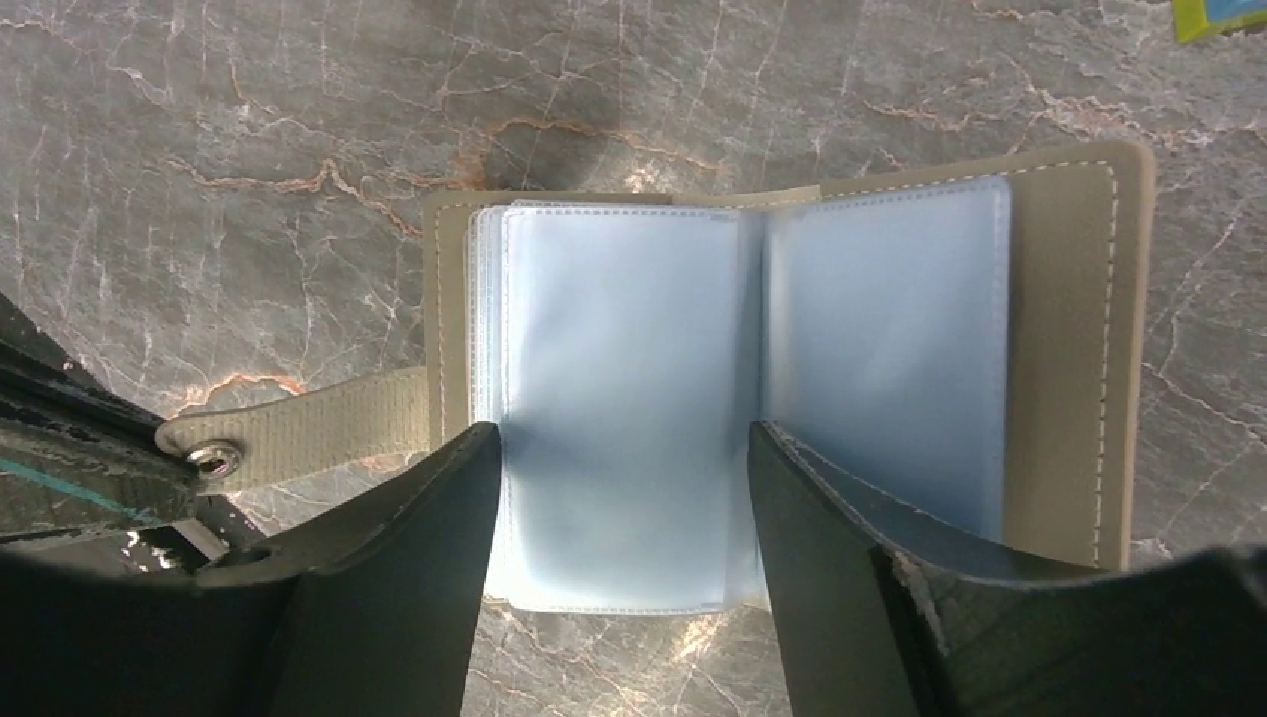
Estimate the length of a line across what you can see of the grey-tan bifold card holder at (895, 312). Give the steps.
True span ≈ 17.2 cm
Edge pixels: (160, 433), (1139, 360)
Apparent span = √((1139 − 160)² + (433 − 360)²) = 982 px
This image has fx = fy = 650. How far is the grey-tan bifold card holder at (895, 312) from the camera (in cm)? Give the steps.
Distance = focal length × true span ÷ apparent span = 650 × 17.2 ÷ 982 = 11.4 cm
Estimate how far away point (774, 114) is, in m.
0.154
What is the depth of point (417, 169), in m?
0.180
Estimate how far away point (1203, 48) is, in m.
0.131
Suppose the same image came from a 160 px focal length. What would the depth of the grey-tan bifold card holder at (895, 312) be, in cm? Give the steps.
Distance = focal length × true span ÷ apparent span = 160 × 17.2 ÷ 982 = 2.8 cm
